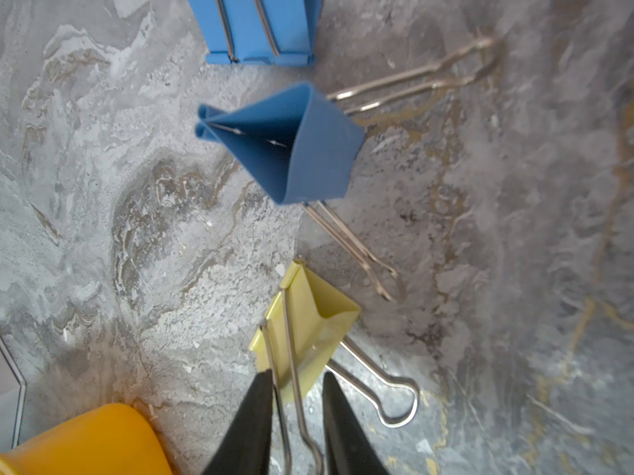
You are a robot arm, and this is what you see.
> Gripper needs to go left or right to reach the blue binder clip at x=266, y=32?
left
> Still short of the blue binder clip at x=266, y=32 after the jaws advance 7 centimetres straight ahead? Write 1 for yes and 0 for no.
0
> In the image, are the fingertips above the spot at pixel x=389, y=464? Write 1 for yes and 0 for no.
1
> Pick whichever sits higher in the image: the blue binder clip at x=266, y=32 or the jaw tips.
the blue binder clip at x=266, y=32
